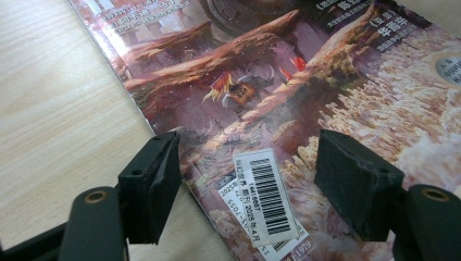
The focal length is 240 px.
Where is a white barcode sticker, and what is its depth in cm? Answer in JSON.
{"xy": [268, 212], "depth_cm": 8.8}
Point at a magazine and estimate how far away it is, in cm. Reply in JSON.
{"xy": [247, 73], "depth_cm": 12.9}
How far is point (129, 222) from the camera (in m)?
0.065
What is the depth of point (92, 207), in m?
0.058
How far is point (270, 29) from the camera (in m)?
0.153
